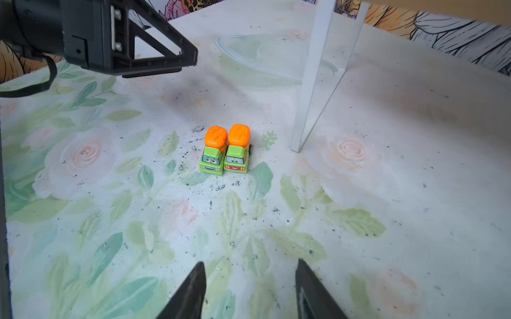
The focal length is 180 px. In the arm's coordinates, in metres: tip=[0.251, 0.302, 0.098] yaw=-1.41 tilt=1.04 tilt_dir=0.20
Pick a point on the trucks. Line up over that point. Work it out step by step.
Trucks: pixel (236, 152)
Where the gripper would land: (254, 280)
Gap right in the image: about -0.018 m
Gap up in the image: about 0.118 m
Image right, in the arm's axes = (cos(yaw), sin(yaw)) = (cos(-1.41), sin(-1.41)) = (0.160, -0.987)
Image up, in the arm's axes = (-sin(yaw), cos(yaw)) = (0.987, 0.160)
Move = gap right * image right + gap up * image up = -0.018 * (0.160, -0.987) + 0.118 * (0.987, 0.160) = (0.114, 0.037) m
Target = tip + move = (0.251, 0.302) + (0.114, 0.037) = (0.365, 0.339) m
Length of the move = sqrt(0.114^2 + 0.037^2) = 0.120 m
Already lined up (within 0.02 m)? 0.120 >= 0.02, so no
